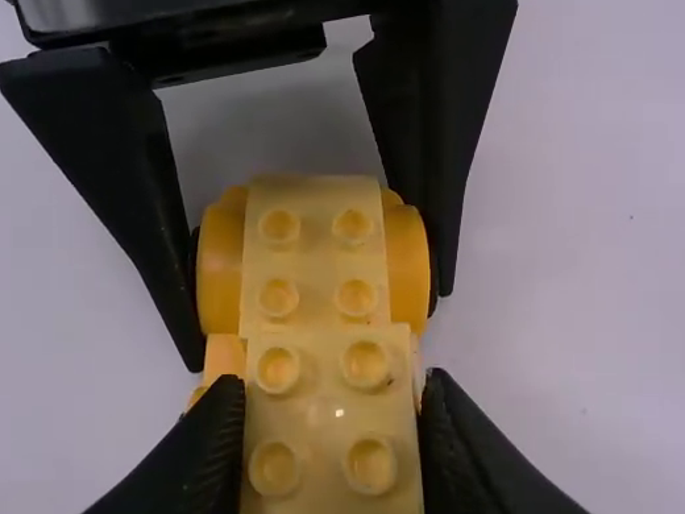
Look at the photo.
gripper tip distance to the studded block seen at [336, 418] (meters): 0.01
